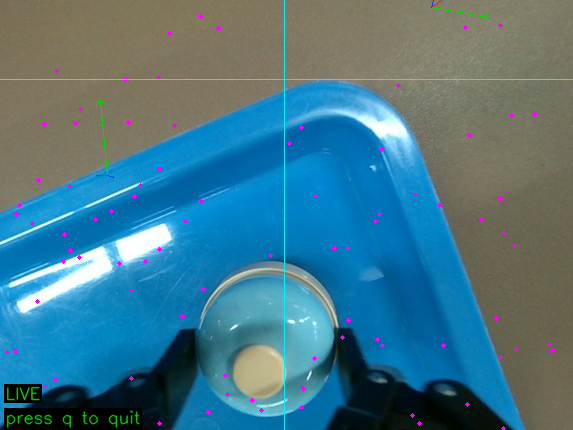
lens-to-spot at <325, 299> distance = 155 mm
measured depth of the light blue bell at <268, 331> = 132 mm
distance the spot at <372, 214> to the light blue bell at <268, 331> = 70 mm
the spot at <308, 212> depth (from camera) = 164 mm
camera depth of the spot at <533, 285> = 166 mm
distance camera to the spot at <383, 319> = 166 mm
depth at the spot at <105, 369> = 175 mm
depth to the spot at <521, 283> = 167 mm
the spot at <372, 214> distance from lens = 159 mm
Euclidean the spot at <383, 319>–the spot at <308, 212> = 63 mm
